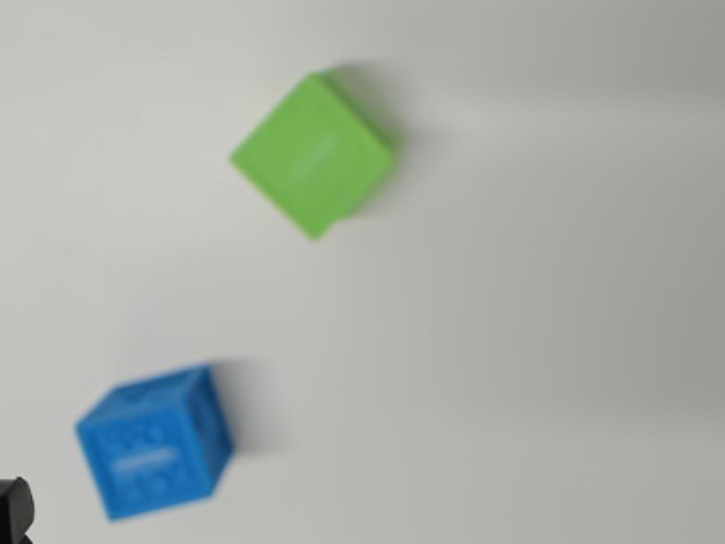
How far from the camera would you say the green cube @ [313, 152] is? approximately 41.1 cm
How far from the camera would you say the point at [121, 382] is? approximately 49.6 cm
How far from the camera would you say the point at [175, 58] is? approximately 45.8 cm
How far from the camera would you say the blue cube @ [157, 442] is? approximately 44.7 cm
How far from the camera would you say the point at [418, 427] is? approximately 48.8 cm
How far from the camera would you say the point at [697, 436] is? approximately 47.8 cm
